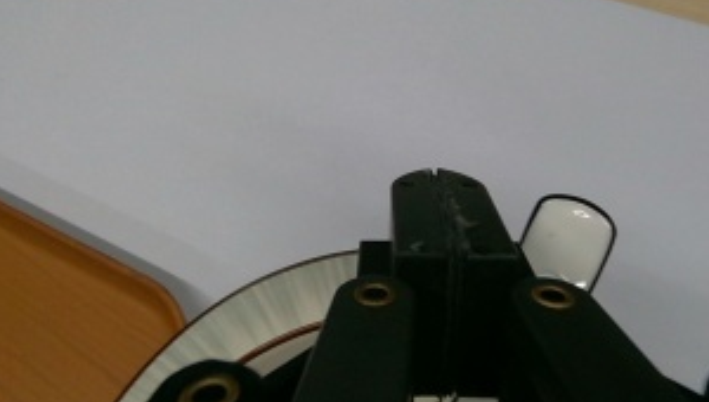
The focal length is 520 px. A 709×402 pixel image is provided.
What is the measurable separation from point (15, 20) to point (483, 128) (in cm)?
26.4

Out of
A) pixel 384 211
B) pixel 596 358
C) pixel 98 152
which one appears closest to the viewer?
pixel 596 358

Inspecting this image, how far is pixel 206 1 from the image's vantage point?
288mm

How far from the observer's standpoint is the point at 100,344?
18.9 centimetres

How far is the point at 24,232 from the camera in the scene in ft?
0.696

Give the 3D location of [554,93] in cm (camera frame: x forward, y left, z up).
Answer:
(24.0, -9.6, 5.2)

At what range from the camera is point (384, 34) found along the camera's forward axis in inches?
10.45

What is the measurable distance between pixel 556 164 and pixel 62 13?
0.277 metres

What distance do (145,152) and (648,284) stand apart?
218mm

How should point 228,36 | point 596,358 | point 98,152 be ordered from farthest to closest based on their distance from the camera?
point 228,36
point 98,152
point 596,358

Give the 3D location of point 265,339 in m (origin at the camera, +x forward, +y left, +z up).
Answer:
(0.140, 0.023, -0.037)

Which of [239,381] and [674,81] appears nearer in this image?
[239,381]

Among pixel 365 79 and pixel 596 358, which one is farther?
pixel 365 79

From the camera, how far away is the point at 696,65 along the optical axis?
24.4 centimetres

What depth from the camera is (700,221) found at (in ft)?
0.662

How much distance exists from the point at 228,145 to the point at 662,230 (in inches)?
7.42

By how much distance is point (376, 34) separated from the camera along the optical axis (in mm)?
266

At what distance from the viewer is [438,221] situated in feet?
0.307

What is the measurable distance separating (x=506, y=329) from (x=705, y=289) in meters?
0.159

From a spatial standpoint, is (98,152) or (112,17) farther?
(112,17)

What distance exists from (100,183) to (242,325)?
0.403 ft

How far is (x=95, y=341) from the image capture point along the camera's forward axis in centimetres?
19.0

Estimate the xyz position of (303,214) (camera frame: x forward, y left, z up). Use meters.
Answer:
(0.214, 0.021, -0.005)
